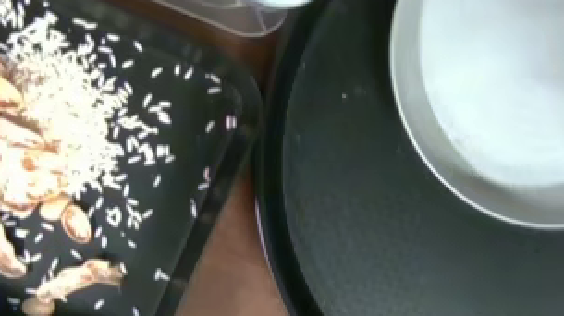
Input: Estimate depth: pixel (548, 172). Answer in a sentence.
Output: The depth of pixel (548, 172) is 33.7 cm.
Input: Estimate depth: pixel (0, 222). Answer in a sentence.
Output: The depth of pixel (0, 222) is 31.7 cm.
Input: Estimate depth: pixel (126, 52). Answer in a sentence.
Output: The depth of pixel (126, 52) is 31.6 cm.
Input: Estimate depth: pixel (553, 154). Answer in a sentence.
Output: The depth of pixel (553, 154) is 33.6 cm.
Input: Estimate depth: pixel (466, 194). Answer in a sentence.
Output: The depth of pixel (466, 194) is 33.2 cm.
